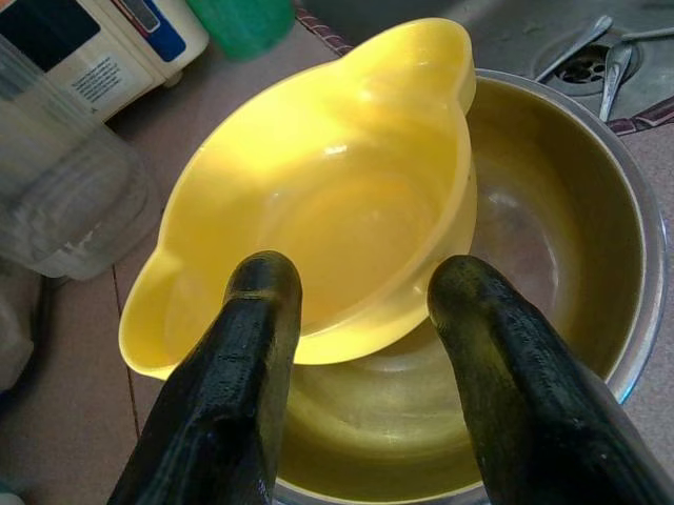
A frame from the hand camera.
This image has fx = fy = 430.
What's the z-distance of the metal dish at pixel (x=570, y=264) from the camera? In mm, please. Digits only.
140
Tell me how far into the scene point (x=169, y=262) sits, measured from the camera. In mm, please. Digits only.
169
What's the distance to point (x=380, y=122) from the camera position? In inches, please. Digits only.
7.0
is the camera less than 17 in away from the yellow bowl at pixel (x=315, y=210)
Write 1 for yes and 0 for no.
1
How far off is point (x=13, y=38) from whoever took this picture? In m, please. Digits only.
0.235
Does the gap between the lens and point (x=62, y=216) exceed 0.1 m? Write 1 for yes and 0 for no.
1
